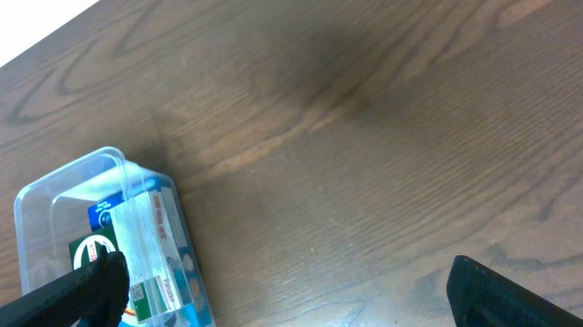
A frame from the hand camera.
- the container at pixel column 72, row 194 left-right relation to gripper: left
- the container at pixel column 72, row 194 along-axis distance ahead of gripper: 216 mm
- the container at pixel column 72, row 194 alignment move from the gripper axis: 225 mm left, 99 mm down
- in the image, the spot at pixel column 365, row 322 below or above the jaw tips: below
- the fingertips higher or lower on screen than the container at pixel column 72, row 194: lower
